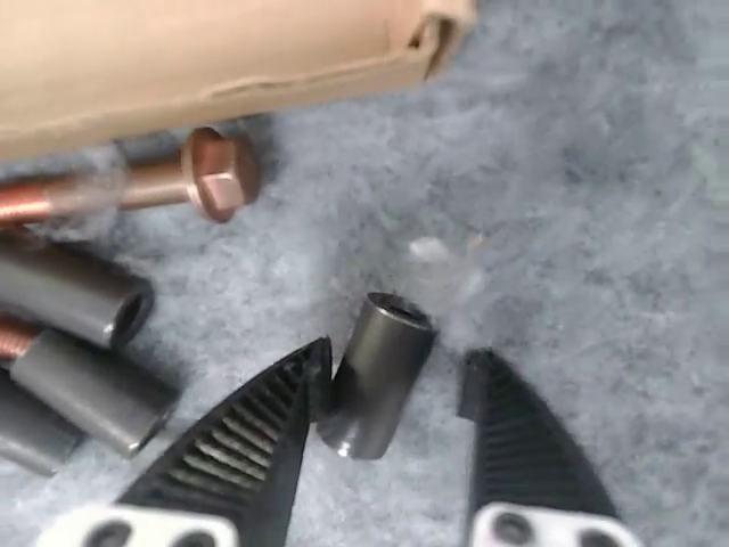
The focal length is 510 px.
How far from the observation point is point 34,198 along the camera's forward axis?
4.52 inches

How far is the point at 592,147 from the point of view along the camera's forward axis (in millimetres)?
111

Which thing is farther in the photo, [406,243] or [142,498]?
[406,243]

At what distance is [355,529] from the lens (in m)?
0.132

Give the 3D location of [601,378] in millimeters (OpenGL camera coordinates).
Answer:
(52, -24, -120)

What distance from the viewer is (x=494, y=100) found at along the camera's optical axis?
11.1 centimetres

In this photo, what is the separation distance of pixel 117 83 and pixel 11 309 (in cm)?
6.1

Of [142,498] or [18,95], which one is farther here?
[18,95]

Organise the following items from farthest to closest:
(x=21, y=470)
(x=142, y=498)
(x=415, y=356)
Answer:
1. (x=21, y=470)
2. (x=415, y=356)
3. (x=142, y=498)

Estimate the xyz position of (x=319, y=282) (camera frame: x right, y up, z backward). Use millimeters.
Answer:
(-14, -2, -122)

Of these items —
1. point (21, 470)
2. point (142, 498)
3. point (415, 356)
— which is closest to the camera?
point (142, 498)

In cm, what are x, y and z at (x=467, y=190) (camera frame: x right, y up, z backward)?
(2.0, 1.9, -11.5)

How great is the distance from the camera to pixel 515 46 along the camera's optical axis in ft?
0.357

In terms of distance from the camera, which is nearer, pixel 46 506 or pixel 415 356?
pixel 415 356

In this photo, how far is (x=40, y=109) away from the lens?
0.120 meters

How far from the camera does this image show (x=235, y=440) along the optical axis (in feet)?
0.304

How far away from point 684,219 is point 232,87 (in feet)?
0.316

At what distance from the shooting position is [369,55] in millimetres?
109

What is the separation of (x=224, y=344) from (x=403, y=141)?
6.5 cm

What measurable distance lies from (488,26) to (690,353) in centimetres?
8.5

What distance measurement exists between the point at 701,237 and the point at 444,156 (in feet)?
0.192

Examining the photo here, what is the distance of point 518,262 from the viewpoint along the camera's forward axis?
0.117 m

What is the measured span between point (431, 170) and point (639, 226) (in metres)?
0.047
